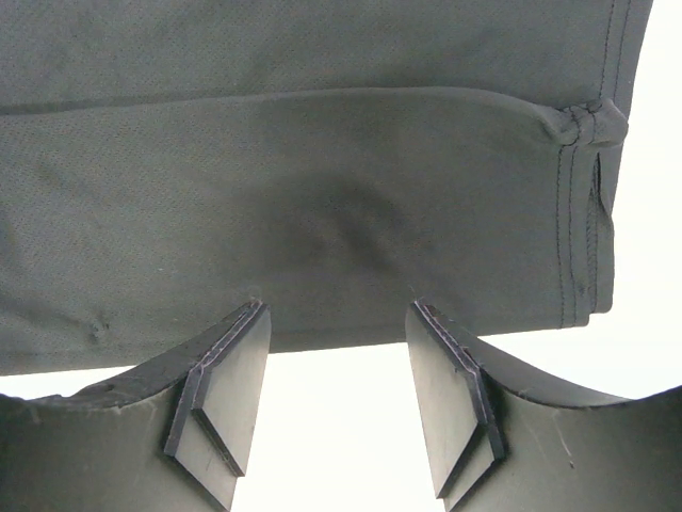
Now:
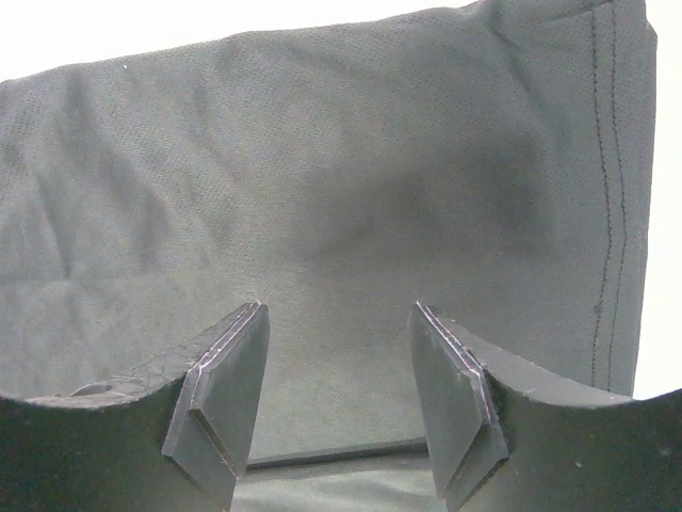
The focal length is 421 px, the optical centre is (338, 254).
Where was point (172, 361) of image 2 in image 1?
on the gripper
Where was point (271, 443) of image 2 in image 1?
hidden
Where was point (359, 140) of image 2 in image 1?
out of view
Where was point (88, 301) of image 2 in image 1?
out of view
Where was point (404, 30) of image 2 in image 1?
out of view
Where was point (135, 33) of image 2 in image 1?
out of view
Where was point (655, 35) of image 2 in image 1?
out of view
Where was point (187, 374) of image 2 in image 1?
on the gripper
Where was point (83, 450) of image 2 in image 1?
on the gripper
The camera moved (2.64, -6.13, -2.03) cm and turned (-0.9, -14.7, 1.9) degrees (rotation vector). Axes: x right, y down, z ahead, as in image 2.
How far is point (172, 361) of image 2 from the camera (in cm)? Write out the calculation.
Same point in image 1: it moves with the camera, so can't triangulate
Depth ≈ 8.9 cm
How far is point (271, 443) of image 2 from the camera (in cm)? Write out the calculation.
Same point in image 1: hidden, so can't triangulate
Depth ≈ 23.0 cm
